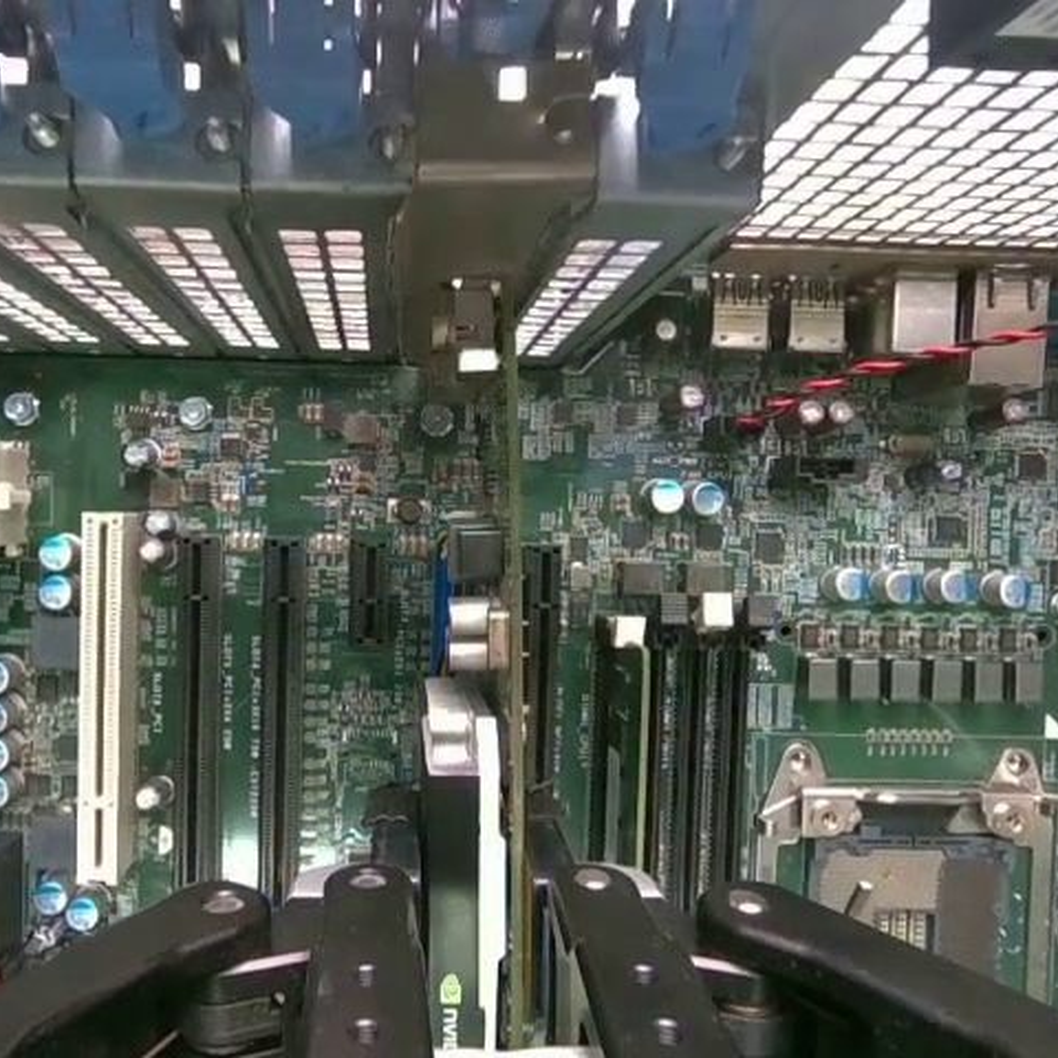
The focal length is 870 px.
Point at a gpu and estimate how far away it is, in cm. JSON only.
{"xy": [463, 774], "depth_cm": 12.6}
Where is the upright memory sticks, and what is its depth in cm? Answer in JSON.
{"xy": [624, 730], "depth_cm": 19.6}
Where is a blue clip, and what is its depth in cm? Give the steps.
Position in the image: (128, 56)
Edges: (61, 76), (176, 57)
Span in pixels = √((176 - 61)² + (76 - 57)²) = 117 px
Physical span ≈ 1.2 cm
Distance from the camera = focal length × physical span / span in pixels = 870 × 1.2 / 117 = 8.9 cm
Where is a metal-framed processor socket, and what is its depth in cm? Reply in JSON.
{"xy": [873, 827], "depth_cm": 21.3}
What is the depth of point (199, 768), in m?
0.21
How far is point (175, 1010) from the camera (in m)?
0.09
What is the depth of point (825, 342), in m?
0.20
